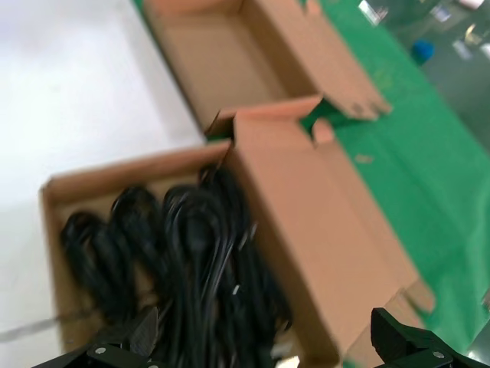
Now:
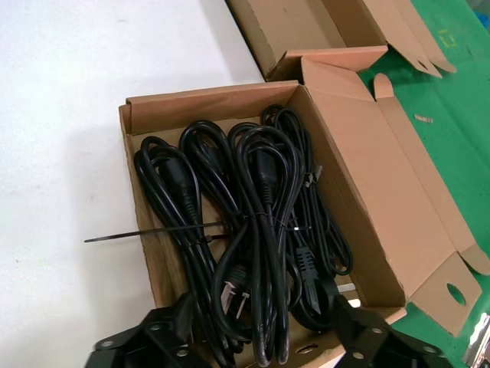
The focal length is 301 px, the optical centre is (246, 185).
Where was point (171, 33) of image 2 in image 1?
[107, 96]
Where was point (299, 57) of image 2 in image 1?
[232, 118]
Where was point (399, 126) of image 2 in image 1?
[340, 168]
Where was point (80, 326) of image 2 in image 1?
out of view
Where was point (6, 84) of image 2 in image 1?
out of view
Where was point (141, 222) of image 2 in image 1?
[62, 305]
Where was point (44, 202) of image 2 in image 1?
out of view
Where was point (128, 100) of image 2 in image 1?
[52, 175]
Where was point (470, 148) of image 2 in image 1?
[410, 182]
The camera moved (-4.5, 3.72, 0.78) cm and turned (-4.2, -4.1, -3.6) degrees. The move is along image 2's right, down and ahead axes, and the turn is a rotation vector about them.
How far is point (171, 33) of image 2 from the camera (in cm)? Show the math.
Same point in image 1: (107, 96)
Lens distortion: small
With the camera's turn undone = (107, 96) rotated by (4.2, 4.1, 3.6) degrees = (136, 67)
Disparity in x = 136 - 171 = -35 px
Pixels from centre = 136 - 246 = -110 px
Depth = (focal length · move right - pixels from centre · move ahead) / disparity = (301 · (-4.5) - (-110) · 0.78) / (-35) = (-1354.5 - (-85.8)) / (-35) = -1268.7 / (-35) = 36.2 cm
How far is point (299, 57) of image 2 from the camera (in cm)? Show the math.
Same point in image 1: (232, 118)
Lens distortion: small
With the camera's turn undone = (232, 118) rotated by (4.2, 4.1, 3.6) degrees = (259, 94)
Disparity in x = 259 - 299 = -40 px
Pixels from centre = 259 - 246 = 13 px
Depth = (focal length · move right - pixels from centre · move ahead) / disparity = (301 · (-4.5) - 13 · 0.78) / (-40) = (-1354.5 - 10.14) / (-40) = -1364.64 / (-40) = 34.1 cm
